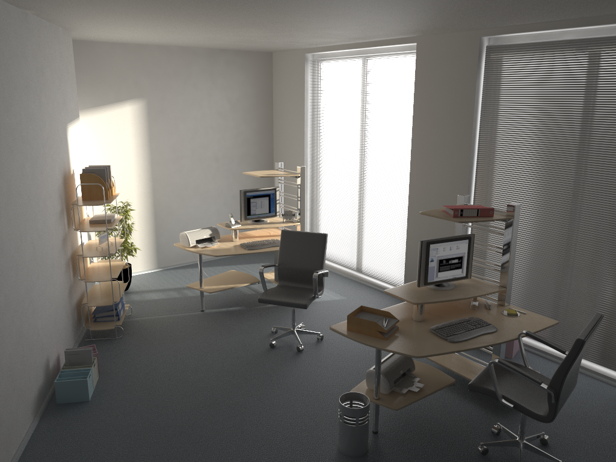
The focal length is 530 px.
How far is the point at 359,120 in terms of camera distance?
22.5ft

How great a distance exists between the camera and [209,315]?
5.93 meters

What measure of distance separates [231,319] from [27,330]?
228 centimetres

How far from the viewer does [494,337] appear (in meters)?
3.74

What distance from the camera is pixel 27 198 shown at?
4.01 metres

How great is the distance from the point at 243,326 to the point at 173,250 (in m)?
2.38

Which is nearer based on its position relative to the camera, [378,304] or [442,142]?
[442,142]

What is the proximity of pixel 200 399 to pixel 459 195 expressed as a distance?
107 inches

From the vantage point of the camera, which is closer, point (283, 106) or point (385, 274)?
point (385, 274)

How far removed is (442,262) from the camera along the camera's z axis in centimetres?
417

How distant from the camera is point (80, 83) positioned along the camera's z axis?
638 cm

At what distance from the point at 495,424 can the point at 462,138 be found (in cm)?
279

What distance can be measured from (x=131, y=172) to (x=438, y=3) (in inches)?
183

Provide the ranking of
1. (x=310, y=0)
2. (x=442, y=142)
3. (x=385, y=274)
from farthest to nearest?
1. (x=385, y=274)
2. (x=442, y=142)
3. (x=310, y=0)

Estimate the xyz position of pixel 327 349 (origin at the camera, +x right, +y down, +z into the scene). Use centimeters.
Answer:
(19, 114, 514)

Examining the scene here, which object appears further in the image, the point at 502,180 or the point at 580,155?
the point at 502,180

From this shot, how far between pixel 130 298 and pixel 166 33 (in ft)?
10.0

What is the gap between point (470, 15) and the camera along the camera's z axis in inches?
165

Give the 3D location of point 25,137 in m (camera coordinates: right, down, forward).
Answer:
(-2.13, -0.70, 4.02)

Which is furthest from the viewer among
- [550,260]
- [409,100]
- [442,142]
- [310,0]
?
[409,100]

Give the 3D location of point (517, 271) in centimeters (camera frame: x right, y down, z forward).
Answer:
(204, 40, 522)

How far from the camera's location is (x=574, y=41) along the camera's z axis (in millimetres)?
4474

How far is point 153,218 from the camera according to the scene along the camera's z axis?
7.27 m
